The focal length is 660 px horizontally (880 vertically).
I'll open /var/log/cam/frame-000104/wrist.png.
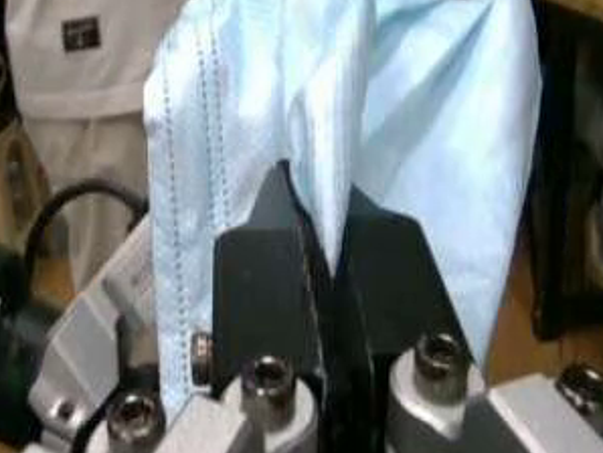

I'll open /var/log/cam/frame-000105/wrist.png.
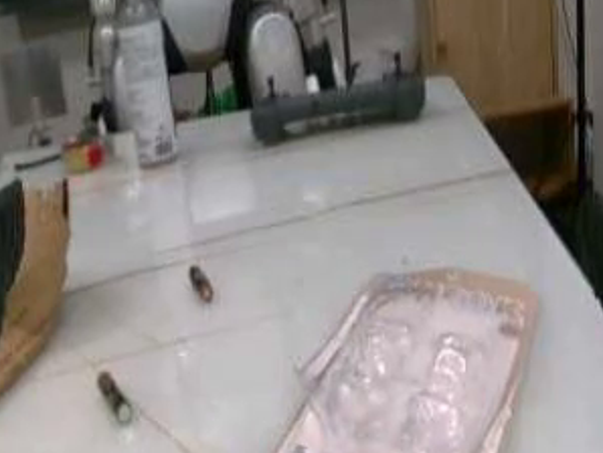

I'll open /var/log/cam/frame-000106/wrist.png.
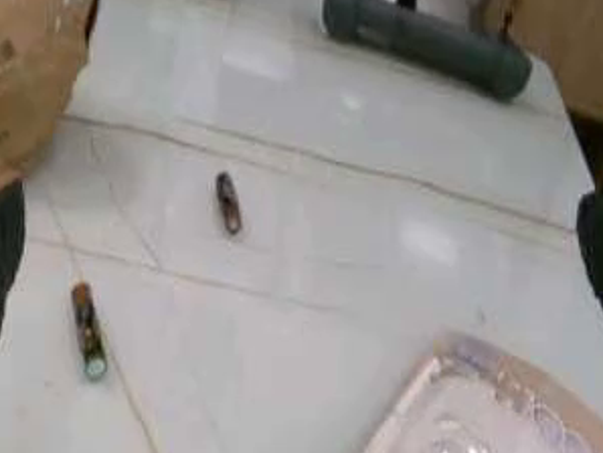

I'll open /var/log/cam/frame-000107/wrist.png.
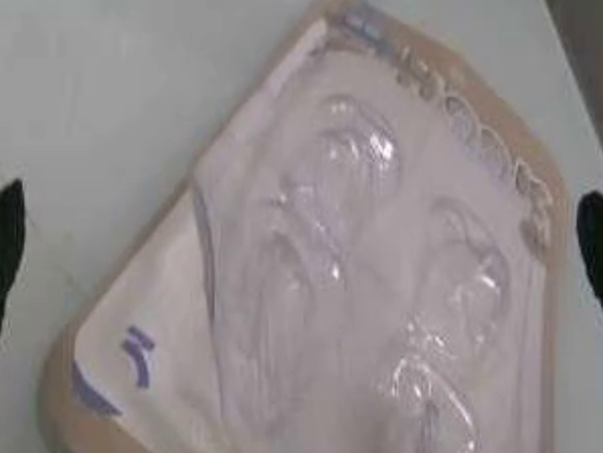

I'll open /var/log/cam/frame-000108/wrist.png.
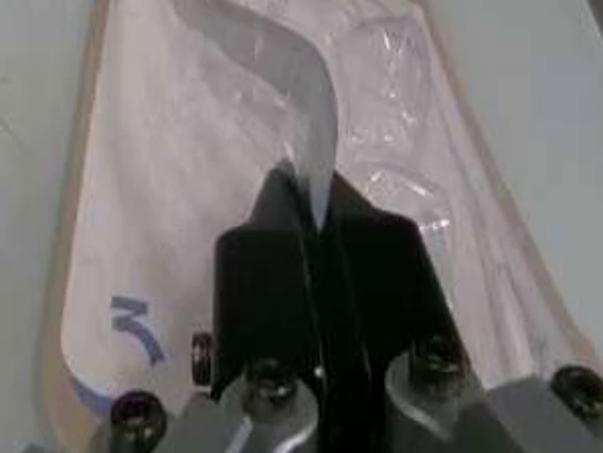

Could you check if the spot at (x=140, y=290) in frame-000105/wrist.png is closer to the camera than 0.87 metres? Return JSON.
{"estimate": true}
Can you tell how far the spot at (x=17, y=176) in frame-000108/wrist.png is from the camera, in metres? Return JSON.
{"estimate_m": 0.12}
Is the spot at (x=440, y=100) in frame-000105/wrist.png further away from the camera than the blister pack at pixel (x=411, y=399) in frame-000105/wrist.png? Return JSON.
{"estimate": true}
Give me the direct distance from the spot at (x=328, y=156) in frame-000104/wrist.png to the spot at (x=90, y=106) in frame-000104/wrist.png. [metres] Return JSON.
{"estimate_m": 0.69}
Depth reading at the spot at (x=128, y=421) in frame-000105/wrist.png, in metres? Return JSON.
{"estimate_m": 0.38}
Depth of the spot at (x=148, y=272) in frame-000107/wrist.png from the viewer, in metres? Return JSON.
{"estimate_m": 0.14}
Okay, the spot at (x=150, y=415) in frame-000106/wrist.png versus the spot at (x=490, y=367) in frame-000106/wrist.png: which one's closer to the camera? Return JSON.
{"estimate": "spot at (x=150, y=415) in frame-000106/wrist.png"}
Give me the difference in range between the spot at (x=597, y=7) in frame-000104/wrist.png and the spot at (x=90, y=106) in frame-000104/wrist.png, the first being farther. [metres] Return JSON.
{"estimate_m": 0.66}
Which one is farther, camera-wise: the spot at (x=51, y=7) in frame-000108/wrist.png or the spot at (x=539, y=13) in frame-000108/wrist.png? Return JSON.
{"estimate": "spot at (x=539, y=13) in frame-000108/wrist.png"}
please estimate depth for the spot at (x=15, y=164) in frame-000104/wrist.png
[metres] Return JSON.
{"estimate_m": 1.92}
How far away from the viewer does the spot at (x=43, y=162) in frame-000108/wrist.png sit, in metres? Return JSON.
{"estimate_m": 0.12}
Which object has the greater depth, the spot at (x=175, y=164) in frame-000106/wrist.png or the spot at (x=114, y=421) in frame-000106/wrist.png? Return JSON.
{"estimate": "spot at (x=175, y=164) in frame-000106/wrist.png"}
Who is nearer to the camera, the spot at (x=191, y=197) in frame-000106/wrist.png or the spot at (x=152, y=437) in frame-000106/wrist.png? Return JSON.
{"estimate": "spot at (x=152, y=437) in frame-000106/wrist.png"}
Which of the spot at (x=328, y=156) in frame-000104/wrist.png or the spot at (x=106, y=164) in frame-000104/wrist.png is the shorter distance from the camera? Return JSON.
{"estimate": "spot at (x=328, y=156) in frame-000104/wrist.png"}
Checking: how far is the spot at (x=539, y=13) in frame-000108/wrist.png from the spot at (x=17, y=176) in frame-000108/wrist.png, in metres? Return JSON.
{"estimate_m": 0.20}
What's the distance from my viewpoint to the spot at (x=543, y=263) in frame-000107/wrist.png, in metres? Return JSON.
{"estimate_m": 0.21}
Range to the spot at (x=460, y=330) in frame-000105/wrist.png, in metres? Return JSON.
{"estimate_m": 0.39}
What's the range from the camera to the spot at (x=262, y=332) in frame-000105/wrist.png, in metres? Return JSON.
{"estimate_m": 0.43}
